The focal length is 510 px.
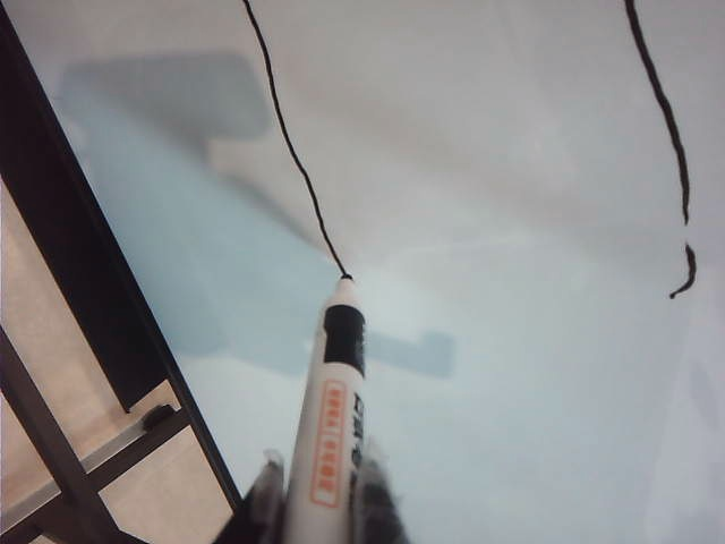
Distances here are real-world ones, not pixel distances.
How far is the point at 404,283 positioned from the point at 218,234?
0.100 meters

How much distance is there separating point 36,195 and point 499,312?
24.5 centimetres

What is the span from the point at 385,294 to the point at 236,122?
88 mm

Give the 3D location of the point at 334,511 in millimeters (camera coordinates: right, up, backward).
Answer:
(-5, -38, -82)

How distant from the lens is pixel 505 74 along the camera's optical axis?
5.29 inches

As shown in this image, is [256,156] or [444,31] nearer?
[444,31]

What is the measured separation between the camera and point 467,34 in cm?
13.6

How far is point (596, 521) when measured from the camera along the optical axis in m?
0.173

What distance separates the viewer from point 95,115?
0.253m

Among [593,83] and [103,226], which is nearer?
[593,83]

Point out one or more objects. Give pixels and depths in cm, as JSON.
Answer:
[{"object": "pen", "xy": [329, 452], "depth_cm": 9.3}]

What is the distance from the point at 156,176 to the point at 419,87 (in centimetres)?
14.9

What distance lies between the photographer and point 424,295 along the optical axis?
178 millimetres

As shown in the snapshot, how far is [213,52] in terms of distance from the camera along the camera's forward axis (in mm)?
193

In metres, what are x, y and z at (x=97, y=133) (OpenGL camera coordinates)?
(-0.134, 0.068, -0.257)

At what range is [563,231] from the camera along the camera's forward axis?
14.2 cm

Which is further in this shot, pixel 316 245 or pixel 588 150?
pixel 316 245

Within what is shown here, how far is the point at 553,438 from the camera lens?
17.0 cm
